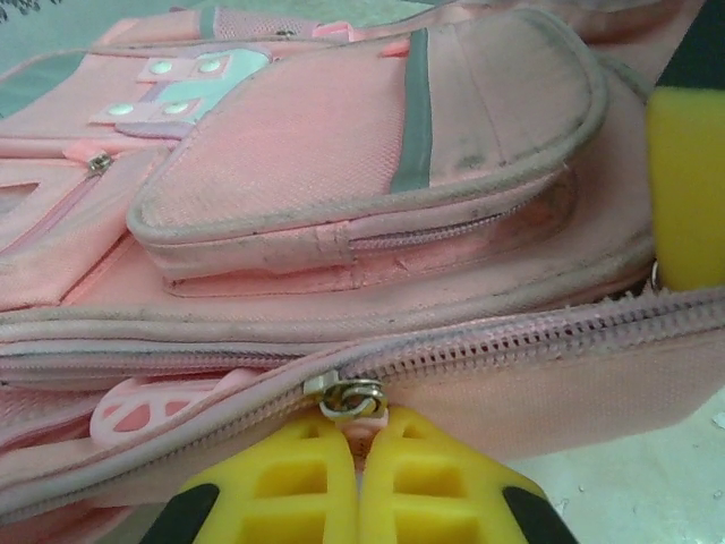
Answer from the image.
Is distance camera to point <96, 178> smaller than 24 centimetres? yes
